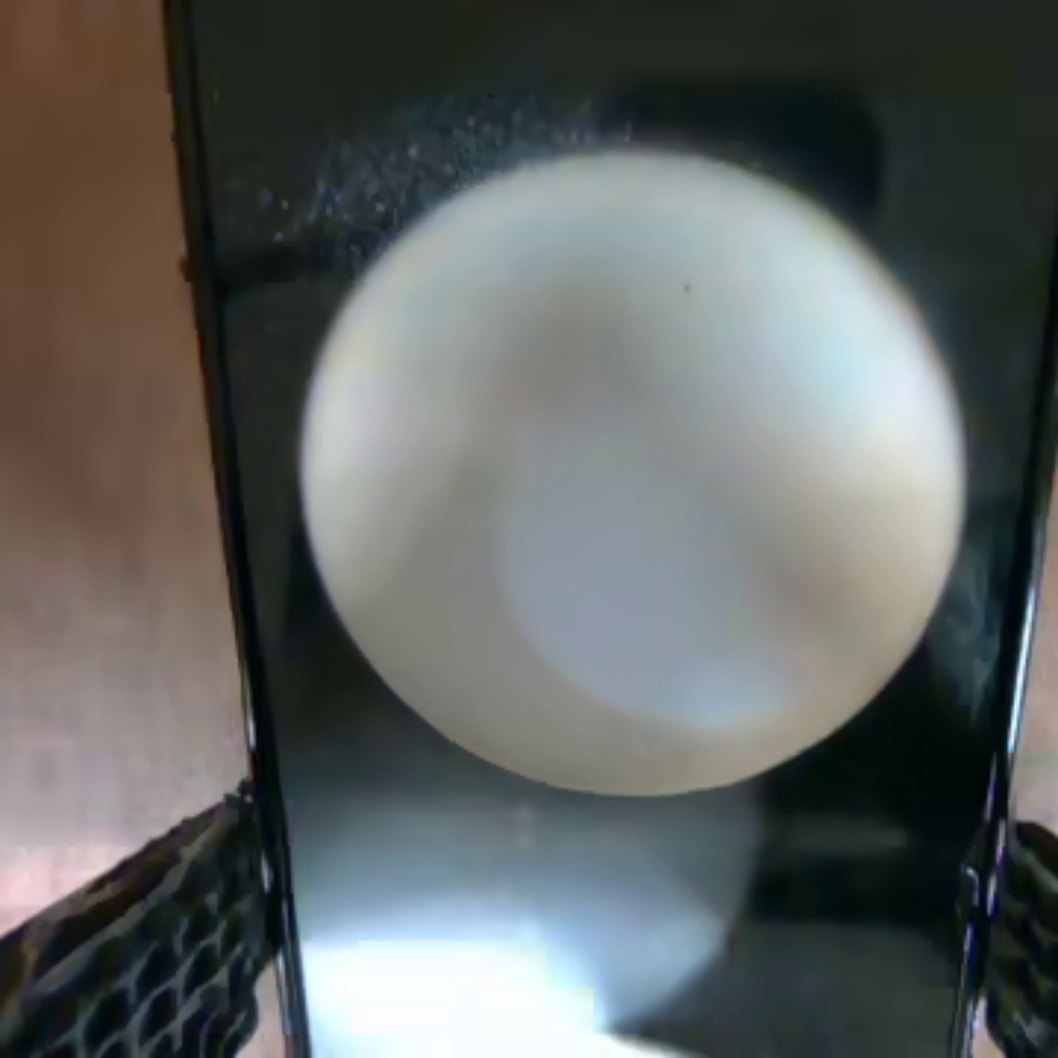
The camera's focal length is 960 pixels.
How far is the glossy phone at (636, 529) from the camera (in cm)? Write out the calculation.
Physical size ≈ 7.6 cm
Endpoints: (227, 529), (1041, 529)
Size in pixels = 1041 - 227 = 814 px
Depth = focal length · physical size / size in pixels = 960 · 7.6 / 814 = 9.0 cm
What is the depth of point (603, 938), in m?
0.102
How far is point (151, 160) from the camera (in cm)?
8.5
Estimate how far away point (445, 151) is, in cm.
8.0
